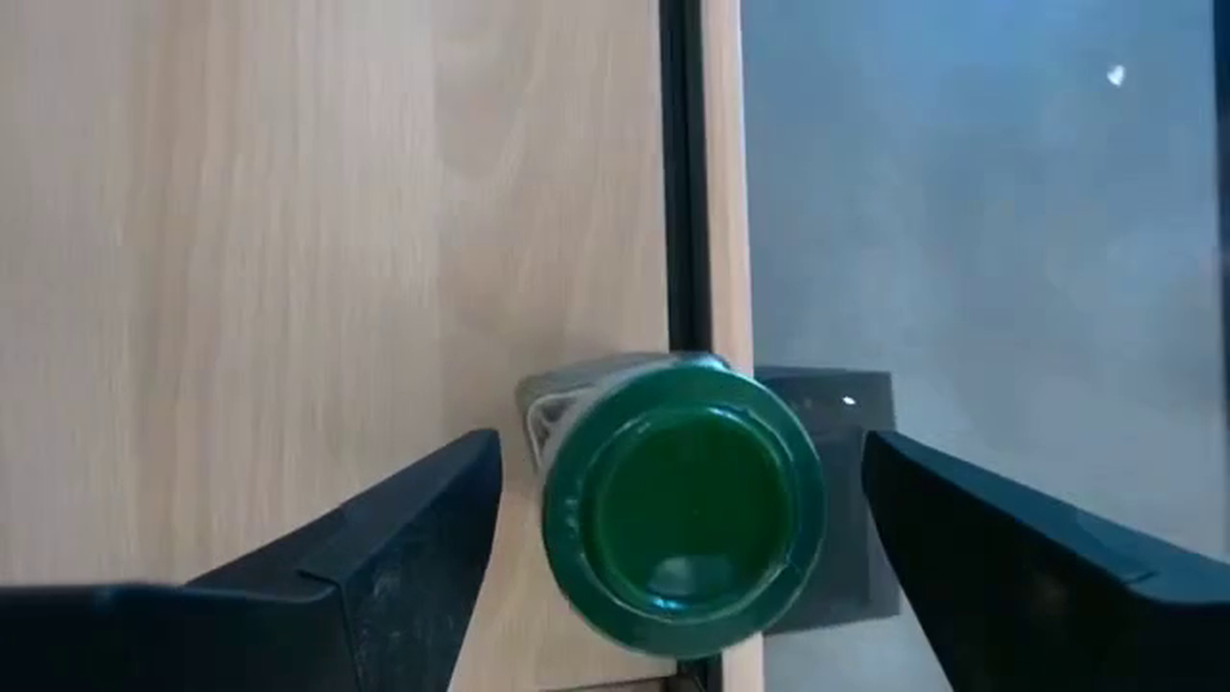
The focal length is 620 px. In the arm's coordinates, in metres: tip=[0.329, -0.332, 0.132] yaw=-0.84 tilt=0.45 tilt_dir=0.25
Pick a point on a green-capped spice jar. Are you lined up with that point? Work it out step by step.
Green-capped spice jar: pixel (677, 460)
Going straight down, the gripper lands at: (686, 453)
Offset right in the picture ≈ -0.007 m
Offset up in the picture ≈ 0.001 m
Picture right, in the arm's axes = (cos(yaw), sin(yaw)) = (cos(-0.84), sin(-0.84)) = (0.667, -0.745)
Picture up, in the arm's axes = (-sin(yaw), cos(yaw)) = (0.745, 0.667)
Move = offset right × picture right + offset up × picture up = -0.007 × (0.667, -0.745) + 0.001 × (0.745, 0.667) = (-0.004, 0.006) m
Goal = tip + move = (0.329, -0.332) + (-0.004, 0.006) = (0.325, -0.326) m
Distance to move = √((-0.004)² + 0.006²) = 0.007 m
Lined up (within 0.02 m)? 0.007 < 0.02, so yes
